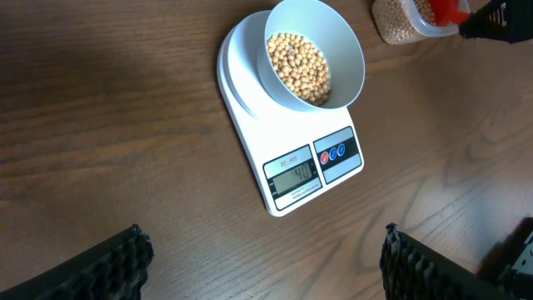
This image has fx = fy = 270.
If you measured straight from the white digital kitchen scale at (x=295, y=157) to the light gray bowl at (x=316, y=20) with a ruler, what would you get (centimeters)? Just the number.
15.5
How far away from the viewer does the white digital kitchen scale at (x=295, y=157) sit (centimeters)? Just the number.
31.1
